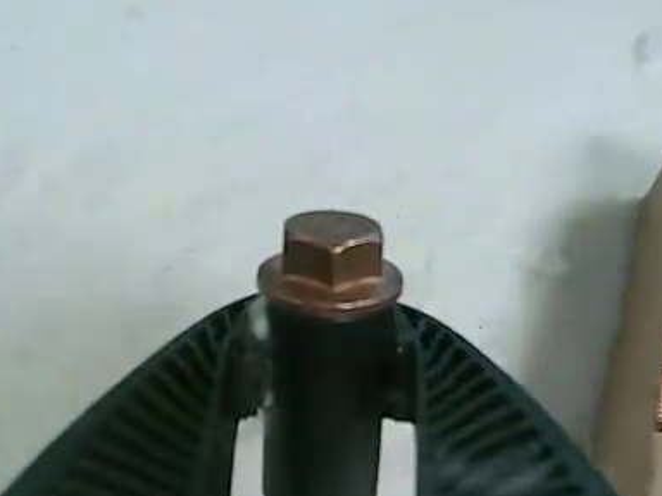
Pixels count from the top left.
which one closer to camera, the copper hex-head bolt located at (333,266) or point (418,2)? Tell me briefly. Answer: The copper hex-head bolt located at (333,266), it seems.
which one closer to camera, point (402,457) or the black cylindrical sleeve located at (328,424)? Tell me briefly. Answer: The black cylindrical sleeve located at (328,424), it seems.
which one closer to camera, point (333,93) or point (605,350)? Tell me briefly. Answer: Point (605,350), it seems.
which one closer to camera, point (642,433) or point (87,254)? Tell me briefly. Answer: Point (642,433), it seems.
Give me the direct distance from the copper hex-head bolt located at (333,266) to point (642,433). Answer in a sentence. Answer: It's about 4.3 inches.
